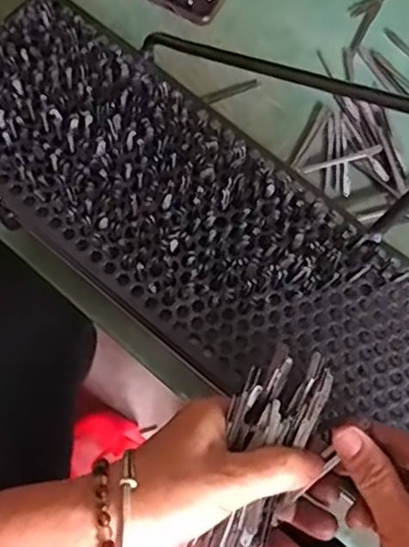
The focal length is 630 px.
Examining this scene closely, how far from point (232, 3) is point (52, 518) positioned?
0.428 metres

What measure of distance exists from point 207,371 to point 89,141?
168 millimetres

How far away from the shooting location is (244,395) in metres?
0.339

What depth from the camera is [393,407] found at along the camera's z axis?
1.610ft

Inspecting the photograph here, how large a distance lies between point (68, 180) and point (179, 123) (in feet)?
0.272

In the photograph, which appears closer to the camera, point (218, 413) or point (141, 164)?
point (218, 413)

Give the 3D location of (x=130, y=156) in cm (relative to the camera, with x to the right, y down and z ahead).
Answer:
(-4.9, -7.7, 41.2)

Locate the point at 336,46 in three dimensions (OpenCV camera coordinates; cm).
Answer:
(11.4, -19.6, 53.0)

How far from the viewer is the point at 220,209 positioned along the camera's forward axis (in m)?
0.408

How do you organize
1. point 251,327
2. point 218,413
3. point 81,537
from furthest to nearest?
point 251,327 > point 218,413 > point 81,537

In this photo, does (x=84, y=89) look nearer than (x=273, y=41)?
Yes

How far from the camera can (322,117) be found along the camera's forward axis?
0.507 meters

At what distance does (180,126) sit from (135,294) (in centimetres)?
11.4

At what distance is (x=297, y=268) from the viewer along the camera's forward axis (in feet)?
1.326

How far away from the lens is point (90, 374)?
1.077 metres

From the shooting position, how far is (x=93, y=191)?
40.5cm

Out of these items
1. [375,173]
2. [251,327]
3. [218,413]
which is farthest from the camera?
[375,173]

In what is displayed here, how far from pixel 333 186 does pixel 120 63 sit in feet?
0.621

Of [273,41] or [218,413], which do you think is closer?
[218,413]

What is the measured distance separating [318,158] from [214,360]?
0.197 meters

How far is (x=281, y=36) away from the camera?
1.734ft

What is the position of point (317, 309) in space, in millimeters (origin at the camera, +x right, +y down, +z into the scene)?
(73, 23, 408)

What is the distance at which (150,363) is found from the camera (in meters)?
0.462
